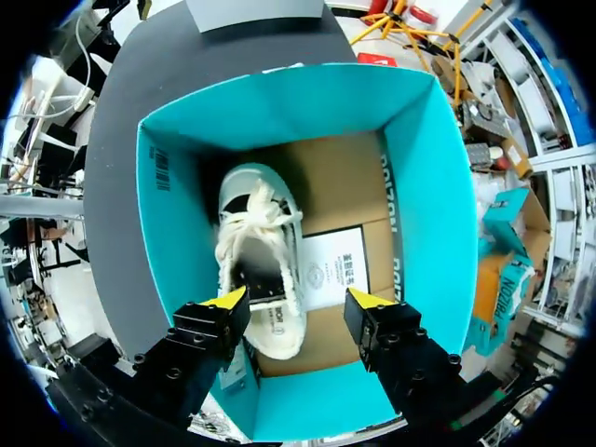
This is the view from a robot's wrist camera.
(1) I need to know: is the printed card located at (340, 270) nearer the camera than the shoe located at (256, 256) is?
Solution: No.
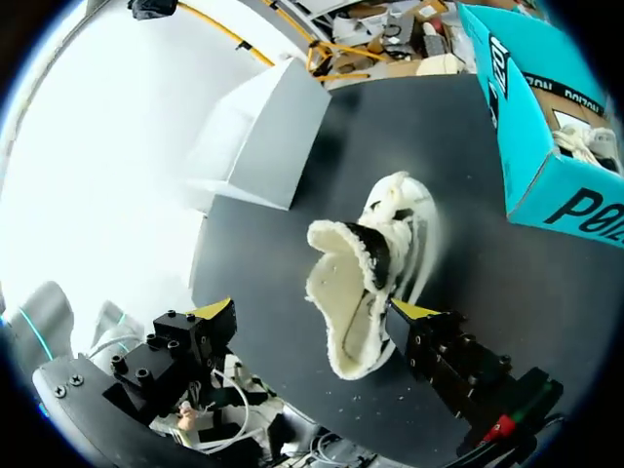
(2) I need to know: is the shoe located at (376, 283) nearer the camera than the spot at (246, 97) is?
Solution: Yes.
